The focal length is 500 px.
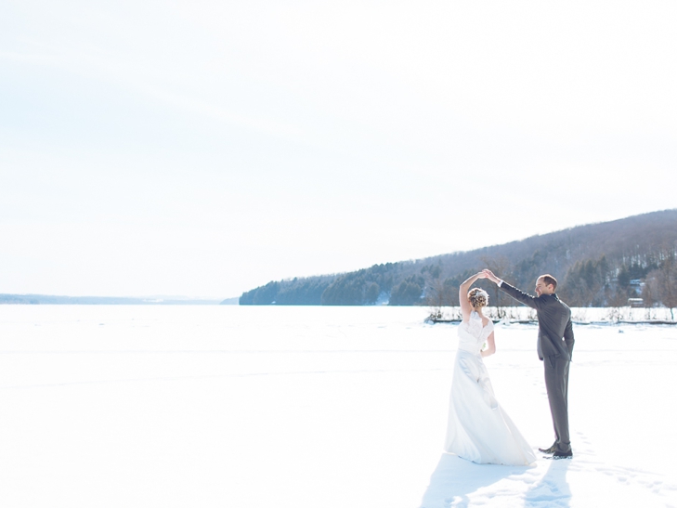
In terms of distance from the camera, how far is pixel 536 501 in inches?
161

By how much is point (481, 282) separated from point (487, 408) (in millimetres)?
72003

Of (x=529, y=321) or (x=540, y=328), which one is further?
(x=529, y=321)

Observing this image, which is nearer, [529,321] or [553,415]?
[553,415]

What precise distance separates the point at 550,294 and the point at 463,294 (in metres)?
0.88

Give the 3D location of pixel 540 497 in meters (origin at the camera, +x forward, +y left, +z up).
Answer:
(4.16, -1.67, -2.01)

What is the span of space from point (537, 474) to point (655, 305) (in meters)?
55.8

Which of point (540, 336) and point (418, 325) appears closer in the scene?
point (540, 336)

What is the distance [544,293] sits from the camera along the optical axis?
5.31 meters

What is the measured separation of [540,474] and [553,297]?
5.69 feet

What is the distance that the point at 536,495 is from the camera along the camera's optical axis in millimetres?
4202

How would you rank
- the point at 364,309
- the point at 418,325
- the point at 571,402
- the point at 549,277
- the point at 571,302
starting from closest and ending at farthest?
the point at 549,277, the point at 571,402, the point at 418,325, the point at 571,302, the point at 364,309

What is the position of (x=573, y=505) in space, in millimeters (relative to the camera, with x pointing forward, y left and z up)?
(3976, -1858, -1988)

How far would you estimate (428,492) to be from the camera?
4337 mm

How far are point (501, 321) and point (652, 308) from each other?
14642 millimetres

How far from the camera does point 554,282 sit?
5.19m

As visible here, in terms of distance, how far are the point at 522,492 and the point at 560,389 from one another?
1.35 meters

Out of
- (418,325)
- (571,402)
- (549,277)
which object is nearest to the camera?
(549,277)

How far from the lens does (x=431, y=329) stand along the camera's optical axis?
31.7 metres

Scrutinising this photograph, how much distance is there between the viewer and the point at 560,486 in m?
4.41

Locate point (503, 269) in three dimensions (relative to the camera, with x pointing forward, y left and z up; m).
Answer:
(42.90, -14.12, -1.36)

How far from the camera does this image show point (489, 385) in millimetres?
5398

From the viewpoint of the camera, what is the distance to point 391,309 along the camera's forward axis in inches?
2951
